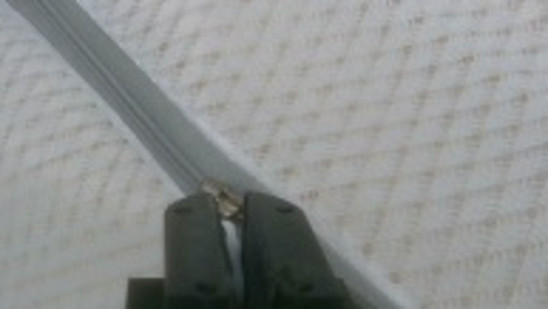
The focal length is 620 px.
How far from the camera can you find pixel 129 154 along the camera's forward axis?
0.16m

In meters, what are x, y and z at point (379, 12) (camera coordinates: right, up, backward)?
(0.025, 0.035, -0.164)

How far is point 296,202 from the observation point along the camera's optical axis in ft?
0.51

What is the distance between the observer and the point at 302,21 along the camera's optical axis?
16.7 centimetres

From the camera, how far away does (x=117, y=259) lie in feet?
0.51

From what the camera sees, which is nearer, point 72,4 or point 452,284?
point 452,284

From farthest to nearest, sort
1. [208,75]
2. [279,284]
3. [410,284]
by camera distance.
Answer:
[208,75]
[410,284]
[279,284]

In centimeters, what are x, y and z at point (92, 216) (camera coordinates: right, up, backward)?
(-4.8, -1.7, -15.9)

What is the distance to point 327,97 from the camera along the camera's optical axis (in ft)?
0.53

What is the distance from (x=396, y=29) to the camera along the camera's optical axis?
16.2 centimetres

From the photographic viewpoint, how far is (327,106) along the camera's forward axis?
0.16m

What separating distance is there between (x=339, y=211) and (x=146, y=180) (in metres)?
0.05

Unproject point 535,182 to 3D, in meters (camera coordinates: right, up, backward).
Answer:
(0.057, -0.007, -0.148)

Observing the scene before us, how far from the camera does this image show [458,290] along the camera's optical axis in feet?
0.48

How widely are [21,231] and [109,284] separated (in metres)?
0.03

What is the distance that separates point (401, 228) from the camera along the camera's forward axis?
0.15 meters

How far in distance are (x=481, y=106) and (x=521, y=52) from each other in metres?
0.01

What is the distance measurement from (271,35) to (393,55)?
0.103 ft

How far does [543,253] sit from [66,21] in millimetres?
137

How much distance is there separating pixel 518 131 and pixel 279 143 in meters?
0.05

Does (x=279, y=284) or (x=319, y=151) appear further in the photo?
(x=319, y=151)

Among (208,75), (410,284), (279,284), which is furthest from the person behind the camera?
(208,75)

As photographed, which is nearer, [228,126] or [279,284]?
[279,284]
